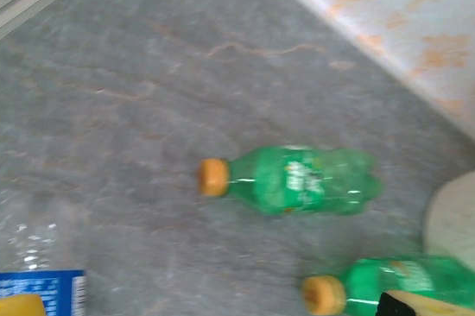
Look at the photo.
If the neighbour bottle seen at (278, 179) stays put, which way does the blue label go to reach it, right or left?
right
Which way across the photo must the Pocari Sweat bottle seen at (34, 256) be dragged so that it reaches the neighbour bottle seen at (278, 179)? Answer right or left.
right
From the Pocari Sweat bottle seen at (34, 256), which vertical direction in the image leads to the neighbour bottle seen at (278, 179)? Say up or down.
up
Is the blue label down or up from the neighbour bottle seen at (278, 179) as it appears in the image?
down
